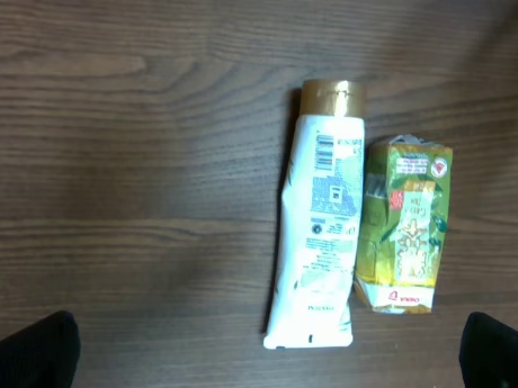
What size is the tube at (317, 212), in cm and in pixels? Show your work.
Real span ≈ 20.4 cm
Edge pixels: (307, 346), (327, 80)
Span in pixels = √((327 − 307)² + (346 − 80)²) = 267 px
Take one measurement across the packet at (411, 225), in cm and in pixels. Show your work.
Real span ≈ 6.4 cm
Edge pixels: (361, 220), (446, 229)
Span in pixels = √((446 − 361)² + (229 − 220)²) = 85 px
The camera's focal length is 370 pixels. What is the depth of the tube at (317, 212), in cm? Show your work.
Distance = focal length × real span ÷ span in pixels = 370 × 20.4 ÷ 267 = 28.3 cm
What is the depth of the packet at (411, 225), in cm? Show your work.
Distance = focal length × real span ÷ span in pixels = 370 × 6.4 ÷ 85 = 27.9 cm
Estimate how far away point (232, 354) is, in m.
0.30
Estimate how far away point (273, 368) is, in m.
0.31
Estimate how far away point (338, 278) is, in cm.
28.1
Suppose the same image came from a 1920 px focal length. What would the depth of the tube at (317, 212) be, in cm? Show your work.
Distance = focal length × real span ÷ span in pixels = 1920 × 20.4 ÷ 267 = 146.7 cm
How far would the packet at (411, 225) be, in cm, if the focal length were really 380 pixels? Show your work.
Distance = focal length × real span ÷ span in pixels = 380 × 6.4 ÷ 85 = 28.6 cm
